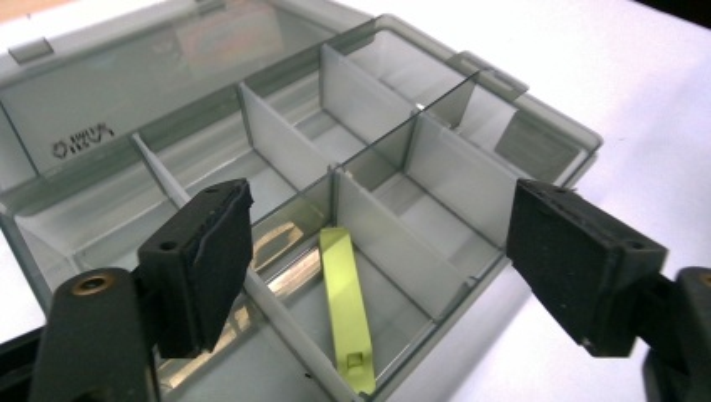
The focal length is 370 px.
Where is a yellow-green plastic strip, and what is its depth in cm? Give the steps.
Location: (347, 307)
Endpoints: (328, 314), (365, 308)
Apparent size = sqrt((365 - 328)^2 + (314 - 308)^2) = 37 px
Actual size ≈ 1.4 cm
Distance = focal length * actual size / apparent size = 370 * 1.4 / 37 = 14.0 cm
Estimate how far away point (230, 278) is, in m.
0.087
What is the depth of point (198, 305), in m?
0.070
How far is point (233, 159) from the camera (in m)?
0.187
